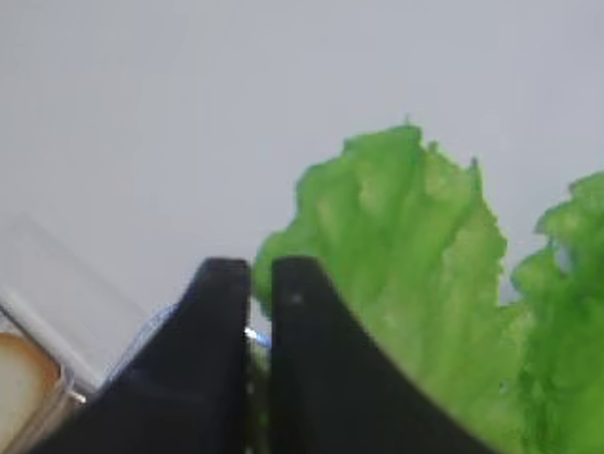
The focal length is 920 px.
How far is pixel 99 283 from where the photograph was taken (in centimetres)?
48.6

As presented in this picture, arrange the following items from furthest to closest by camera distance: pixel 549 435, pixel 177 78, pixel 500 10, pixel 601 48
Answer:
1. pixel 177 78
2. pixel 500 10
3. pixel 601 48
4. pixel 549 435

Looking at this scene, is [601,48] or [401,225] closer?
[401,225]

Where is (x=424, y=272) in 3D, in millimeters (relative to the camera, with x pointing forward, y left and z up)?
(161, -21, -8)

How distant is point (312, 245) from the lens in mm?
163

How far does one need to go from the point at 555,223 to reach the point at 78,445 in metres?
0.224

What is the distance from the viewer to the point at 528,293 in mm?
273

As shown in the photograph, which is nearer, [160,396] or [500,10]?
[160,396]

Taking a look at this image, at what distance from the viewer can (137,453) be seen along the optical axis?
2.87 inches

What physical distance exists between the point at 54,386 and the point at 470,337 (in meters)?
0.285

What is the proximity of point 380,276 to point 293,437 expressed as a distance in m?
0.075

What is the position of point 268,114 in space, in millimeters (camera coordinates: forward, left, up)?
(484, 17, 59)

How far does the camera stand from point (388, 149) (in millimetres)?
163

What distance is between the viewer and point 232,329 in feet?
0.320

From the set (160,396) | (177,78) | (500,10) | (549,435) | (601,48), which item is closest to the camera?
(160,396)

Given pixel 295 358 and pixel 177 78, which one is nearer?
pixel 295 358

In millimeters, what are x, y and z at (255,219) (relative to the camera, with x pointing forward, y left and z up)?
(456, 23, 4)

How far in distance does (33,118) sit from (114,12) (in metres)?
0.087

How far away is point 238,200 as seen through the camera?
1.531ft

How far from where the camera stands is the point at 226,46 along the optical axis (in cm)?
52.3

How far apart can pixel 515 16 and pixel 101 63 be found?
0.262 m

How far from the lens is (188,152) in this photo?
0.498 meters

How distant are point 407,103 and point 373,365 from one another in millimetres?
364
